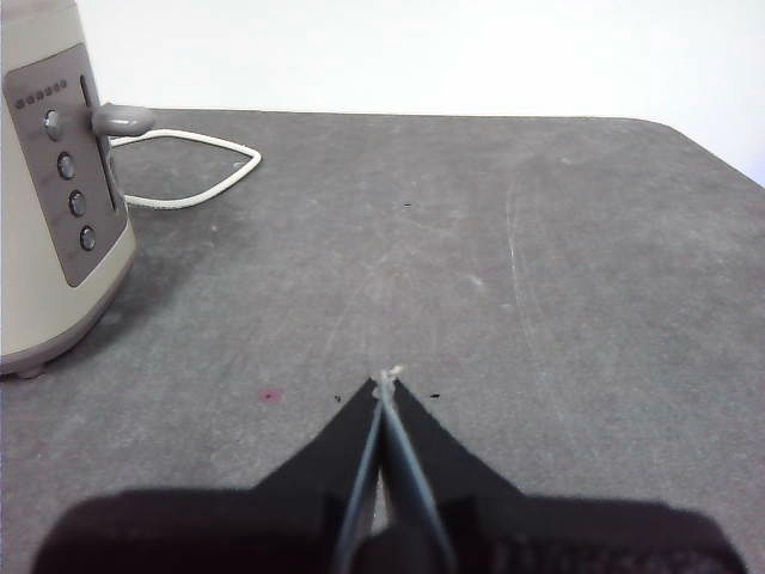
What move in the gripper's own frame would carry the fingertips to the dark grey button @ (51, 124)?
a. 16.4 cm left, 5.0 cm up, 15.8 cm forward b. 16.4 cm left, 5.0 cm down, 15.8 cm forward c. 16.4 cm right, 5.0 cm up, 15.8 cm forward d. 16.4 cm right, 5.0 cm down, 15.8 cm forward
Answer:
a.
